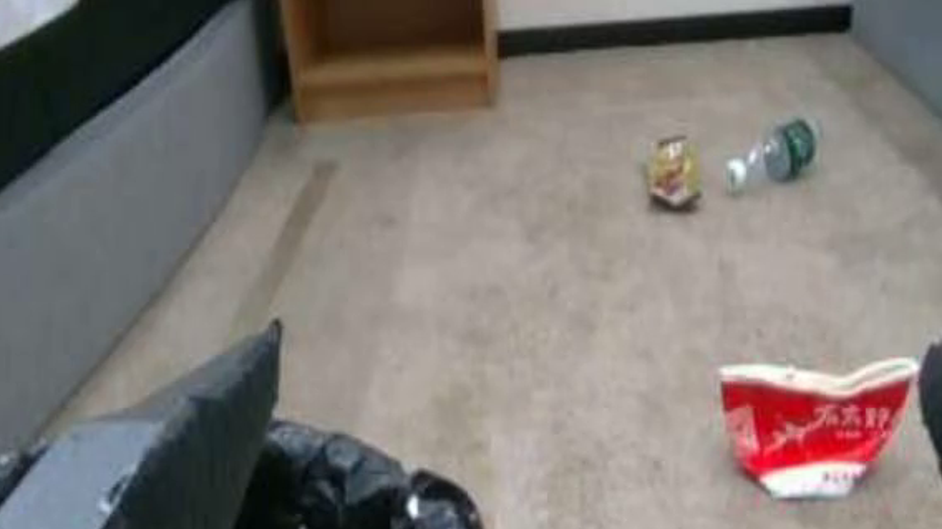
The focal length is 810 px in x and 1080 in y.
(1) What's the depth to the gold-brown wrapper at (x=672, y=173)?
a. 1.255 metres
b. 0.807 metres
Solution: a
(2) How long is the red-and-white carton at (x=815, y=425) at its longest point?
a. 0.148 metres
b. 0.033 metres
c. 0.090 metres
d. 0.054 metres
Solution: a
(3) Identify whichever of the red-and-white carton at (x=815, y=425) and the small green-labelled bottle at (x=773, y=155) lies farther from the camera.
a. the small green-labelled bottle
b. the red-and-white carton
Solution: a
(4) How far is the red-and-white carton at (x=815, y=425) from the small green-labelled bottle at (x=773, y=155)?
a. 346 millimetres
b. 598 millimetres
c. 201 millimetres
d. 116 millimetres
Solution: b
